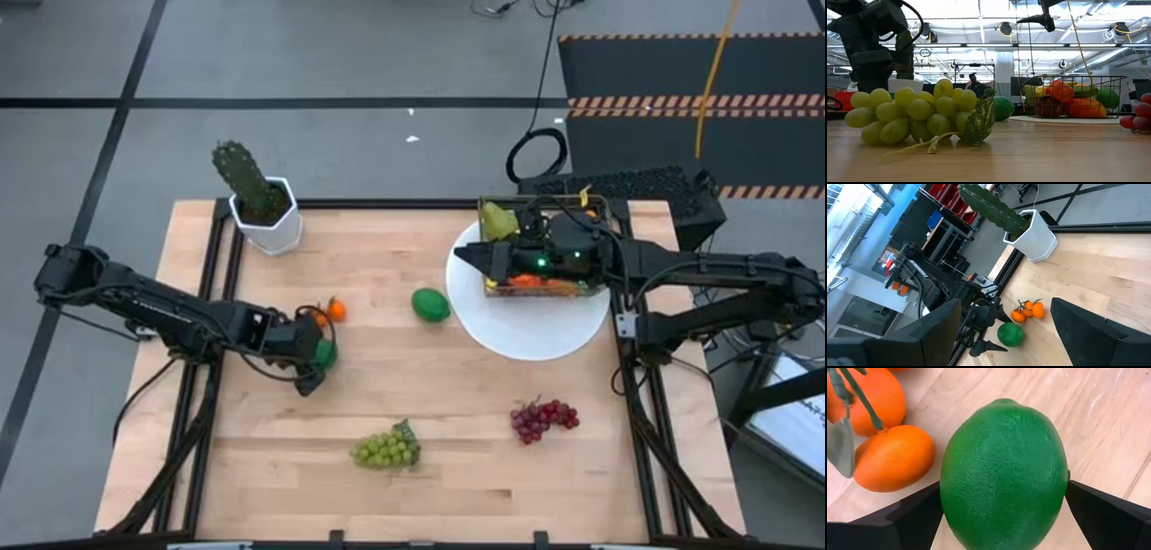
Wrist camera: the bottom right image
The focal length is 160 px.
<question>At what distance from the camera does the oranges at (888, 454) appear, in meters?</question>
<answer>0.078 m</answer>
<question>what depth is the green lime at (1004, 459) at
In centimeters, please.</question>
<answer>7.2 cm</answer>
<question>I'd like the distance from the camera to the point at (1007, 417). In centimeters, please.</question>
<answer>7.5 cm</answer>
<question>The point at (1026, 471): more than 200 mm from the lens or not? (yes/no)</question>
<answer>no</answer>
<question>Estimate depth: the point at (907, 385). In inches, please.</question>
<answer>4.5 in</answer>
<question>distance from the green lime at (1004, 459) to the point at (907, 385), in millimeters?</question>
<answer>93 mm</answer>
